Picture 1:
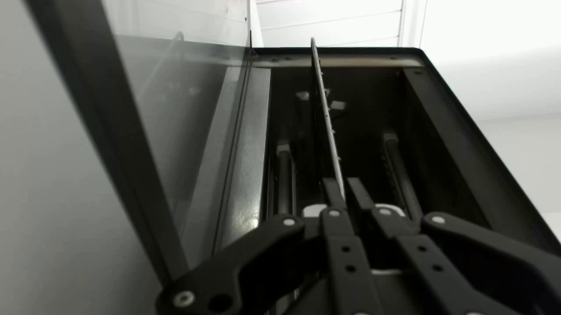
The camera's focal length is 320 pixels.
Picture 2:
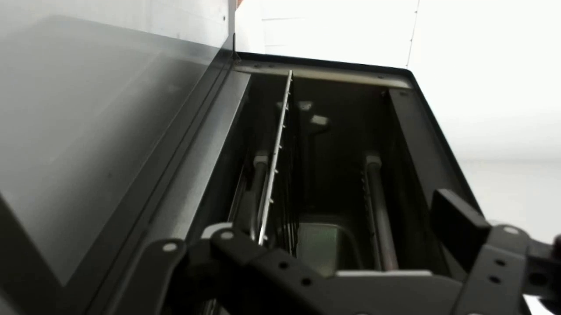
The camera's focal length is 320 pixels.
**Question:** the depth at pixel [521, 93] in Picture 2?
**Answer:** 1042 mm

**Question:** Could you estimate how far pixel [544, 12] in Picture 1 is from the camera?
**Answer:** 972 mm

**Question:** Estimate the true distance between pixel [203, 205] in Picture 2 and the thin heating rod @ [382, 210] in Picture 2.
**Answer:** 181 mm

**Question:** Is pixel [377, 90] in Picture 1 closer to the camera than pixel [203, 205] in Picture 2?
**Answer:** no

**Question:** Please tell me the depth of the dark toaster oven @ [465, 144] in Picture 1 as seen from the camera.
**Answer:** 235 mm

